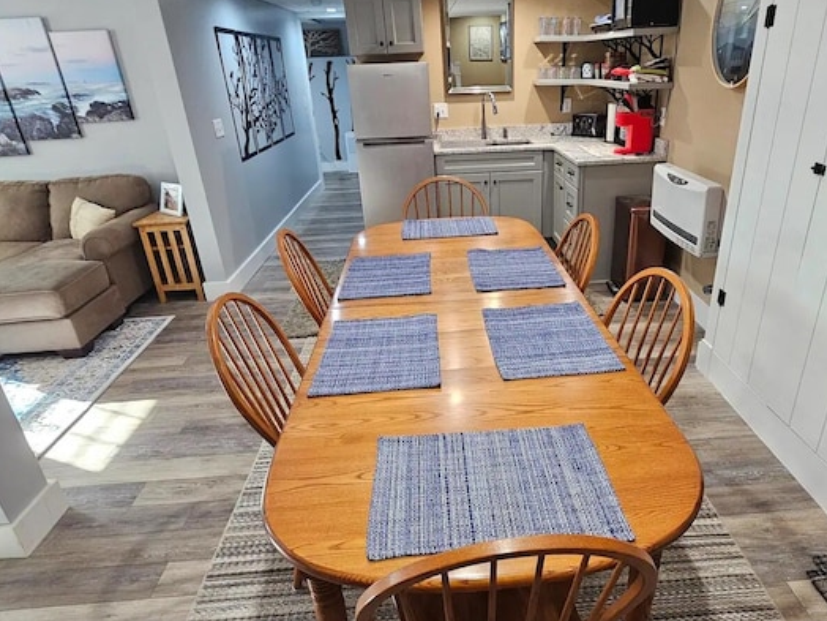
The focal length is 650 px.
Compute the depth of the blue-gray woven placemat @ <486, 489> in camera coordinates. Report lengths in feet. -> 3.9
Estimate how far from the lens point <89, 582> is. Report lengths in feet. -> 6.0
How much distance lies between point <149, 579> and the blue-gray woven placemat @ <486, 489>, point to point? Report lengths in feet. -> 4.0
